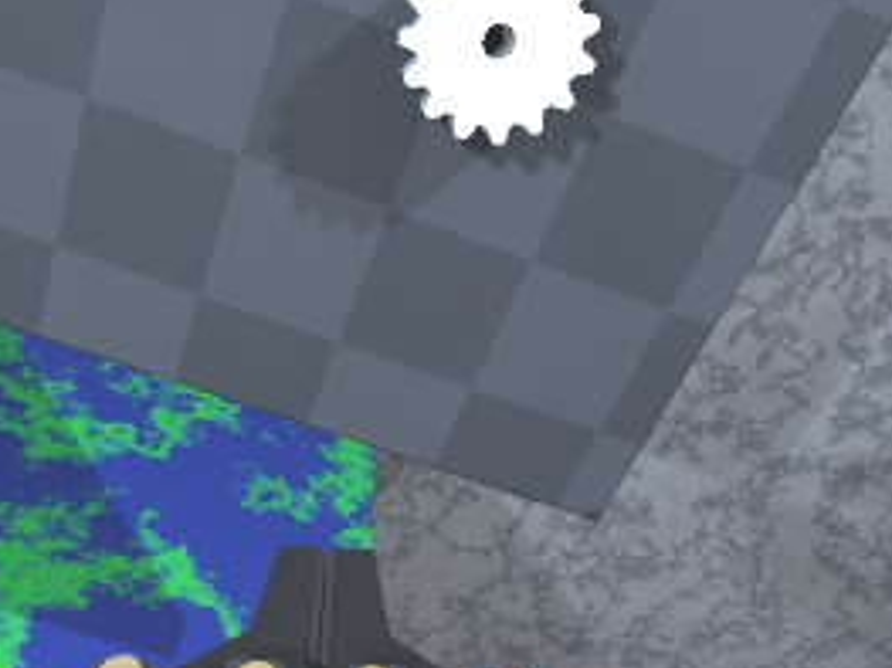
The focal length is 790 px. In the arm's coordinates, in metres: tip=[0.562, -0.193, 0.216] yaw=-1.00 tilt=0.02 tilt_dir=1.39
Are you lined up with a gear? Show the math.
Gear: pixel (534, 35)
Where the gripper would land: (354, 297)
Offset right in the image ≈ 0.041 m
Offset up in the image ≈ 0.076 m
Image right, in the arm's axes = (cos(yaw), sin(yaw)) = (cos(-1.00), sin(-1.00)) = (0.540, -0.841)
Image up, in the arm's axes = (-sin(yaw), cos(yaw)) = (0.841, 0.540)
Move = offset right × image right + offset up × image up = 0.041 × (0.540, -0.841) + 0.076 × (0.841, 0.540) = (0.086, 0.007) m
Target = tip + move = (0.562, -0.193) + (0.086, 0.007) = (0.648, -0.186) m
Length of the move = √(0.086² + 0.007²) = 0.086 m
Lined up (within 0.02 m)? 0.086 ≥ 0.02, so no
